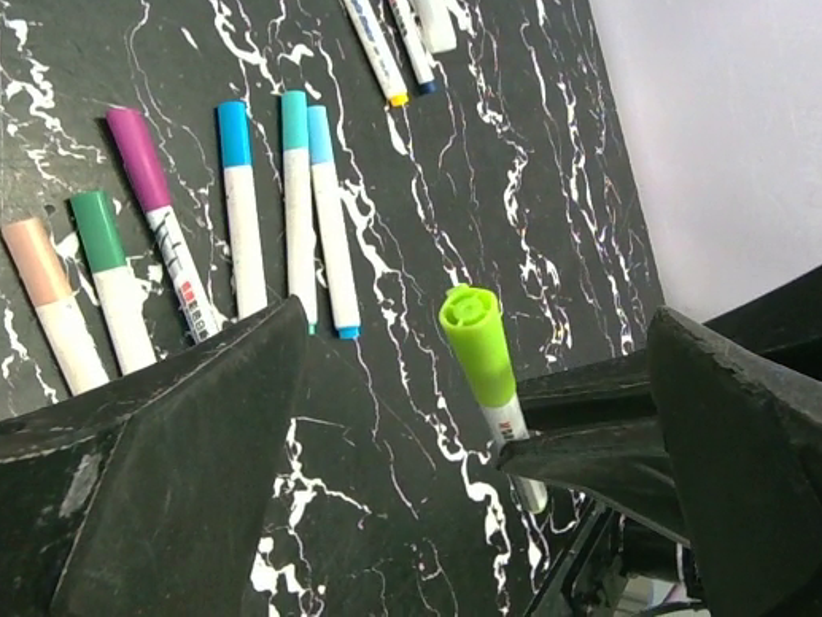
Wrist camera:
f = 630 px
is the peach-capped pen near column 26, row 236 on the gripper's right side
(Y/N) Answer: N.
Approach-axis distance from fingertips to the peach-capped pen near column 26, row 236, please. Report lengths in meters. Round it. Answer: 0.06 m.
